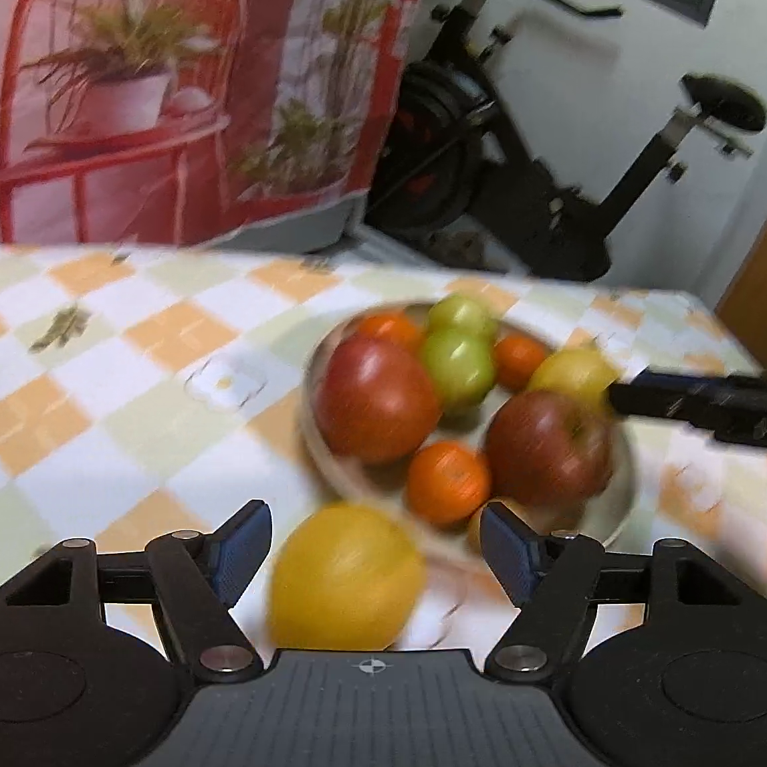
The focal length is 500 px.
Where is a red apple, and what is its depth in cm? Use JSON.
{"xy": [374, 404], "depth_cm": 21.2}
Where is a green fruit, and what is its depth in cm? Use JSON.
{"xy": [459, 365], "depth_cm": 26.2}
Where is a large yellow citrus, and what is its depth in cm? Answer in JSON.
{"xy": [348, 576], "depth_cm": 14.0}
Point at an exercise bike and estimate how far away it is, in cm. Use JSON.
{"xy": [436, 172], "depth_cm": 121.4}
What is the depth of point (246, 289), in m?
0.35
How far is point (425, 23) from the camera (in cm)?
102.1
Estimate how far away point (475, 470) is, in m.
0.22
